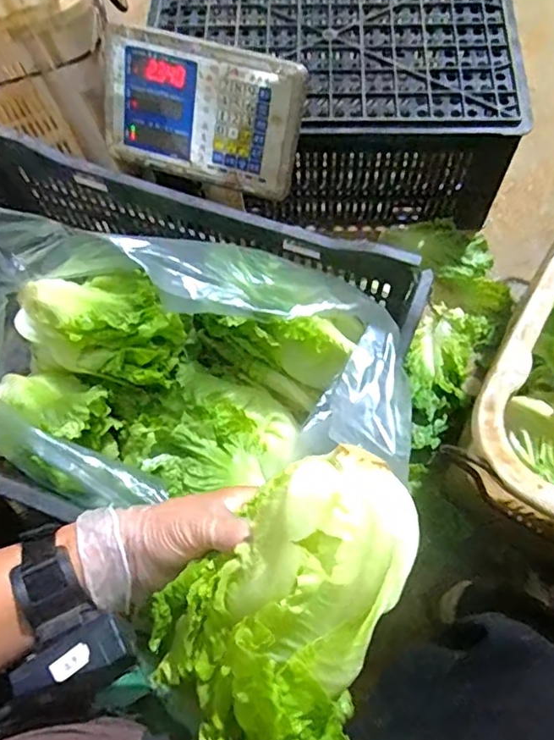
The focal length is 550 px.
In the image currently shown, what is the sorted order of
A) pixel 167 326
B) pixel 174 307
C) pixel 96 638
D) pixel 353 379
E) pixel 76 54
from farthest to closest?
pixel 76 54
pixel 167 326
pixel 174 307
pixel 353 379
pixel 96 638

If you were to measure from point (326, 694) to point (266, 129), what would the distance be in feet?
1.95

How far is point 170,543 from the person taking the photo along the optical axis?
0.35m

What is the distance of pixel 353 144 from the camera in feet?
2.78

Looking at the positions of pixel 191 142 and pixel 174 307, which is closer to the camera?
pixel 174 307

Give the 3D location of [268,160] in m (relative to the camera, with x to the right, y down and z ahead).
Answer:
(-0.010, -0.253, 0.680)

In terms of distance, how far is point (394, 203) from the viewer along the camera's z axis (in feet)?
3.16

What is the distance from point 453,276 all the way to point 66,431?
0.64 metres

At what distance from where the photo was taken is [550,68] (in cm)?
115.5

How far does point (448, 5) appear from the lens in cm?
90.7

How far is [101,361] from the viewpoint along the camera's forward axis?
0.70 metres

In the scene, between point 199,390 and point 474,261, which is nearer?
point 199,390

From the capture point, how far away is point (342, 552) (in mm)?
287

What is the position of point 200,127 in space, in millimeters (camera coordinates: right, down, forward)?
(-91, -291, 682)

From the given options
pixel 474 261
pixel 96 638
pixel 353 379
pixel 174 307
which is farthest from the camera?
pixel 474 261

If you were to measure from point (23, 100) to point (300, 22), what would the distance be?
451 mm

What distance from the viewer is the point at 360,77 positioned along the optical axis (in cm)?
85.6

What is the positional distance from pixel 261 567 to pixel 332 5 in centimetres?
94.4

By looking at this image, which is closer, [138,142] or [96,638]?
[96,638]

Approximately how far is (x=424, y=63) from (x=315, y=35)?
0.581ft

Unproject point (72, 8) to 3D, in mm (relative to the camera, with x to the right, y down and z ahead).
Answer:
(-275, -486, 774)

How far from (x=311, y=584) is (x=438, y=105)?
775mm

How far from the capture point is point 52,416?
678 mm
